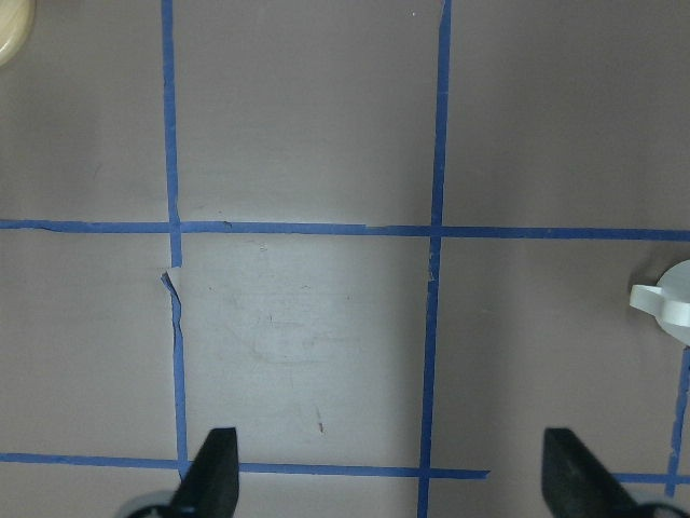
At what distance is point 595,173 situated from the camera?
444 millimetres

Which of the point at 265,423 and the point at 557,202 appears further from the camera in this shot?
the point at 265,423

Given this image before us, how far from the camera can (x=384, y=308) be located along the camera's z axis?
0.468 m

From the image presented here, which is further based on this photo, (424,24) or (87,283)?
(87,283)

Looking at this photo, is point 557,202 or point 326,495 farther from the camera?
point 326,495

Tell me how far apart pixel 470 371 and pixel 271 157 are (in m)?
0.273

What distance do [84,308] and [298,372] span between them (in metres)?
0.213

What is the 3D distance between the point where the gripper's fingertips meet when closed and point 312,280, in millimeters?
312

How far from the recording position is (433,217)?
45.4cm

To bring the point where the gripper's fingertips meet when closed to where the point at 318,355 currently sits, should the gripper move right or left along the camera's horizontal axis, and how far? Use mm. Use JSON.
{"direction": "left", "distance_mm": 40}

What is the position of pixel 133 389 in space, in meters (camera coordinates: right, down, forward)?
(-0.210, 0.125, 0.488)

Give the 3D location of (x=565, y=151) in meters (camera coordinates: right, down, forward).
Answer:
(0.192, -0.097, 0.442)

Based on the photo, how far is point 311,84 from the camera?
44.1 centimetres

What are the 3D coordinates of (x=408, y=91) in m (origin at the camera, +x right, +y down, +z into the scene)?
(0.053, -0.149, 0.439)

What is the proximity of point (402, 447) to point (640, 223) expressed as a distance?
30.3 cm

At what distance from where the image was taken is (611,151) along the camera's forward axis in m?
0.441

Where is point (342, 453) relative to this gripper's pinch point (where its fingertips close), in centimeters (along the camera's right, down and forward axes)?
(-1.8, 13.2, 33.1)

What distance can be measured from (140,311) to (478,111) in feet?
1.185

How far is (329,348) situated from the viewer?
47.6 cm

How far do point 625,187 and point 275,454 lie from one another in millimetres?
413

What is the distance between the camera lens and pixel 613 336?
0.466 metres

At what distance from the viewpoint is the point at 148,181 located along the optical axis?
1.502 feet

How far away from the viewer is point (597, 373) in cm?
47.1

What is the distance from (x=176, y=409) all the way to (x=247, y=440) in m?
0.076

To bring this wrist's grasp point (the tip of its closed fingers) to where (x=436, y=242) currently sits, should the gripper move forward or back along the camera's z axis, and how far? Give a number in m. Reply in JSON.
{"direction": "forward", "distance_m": 0.298}
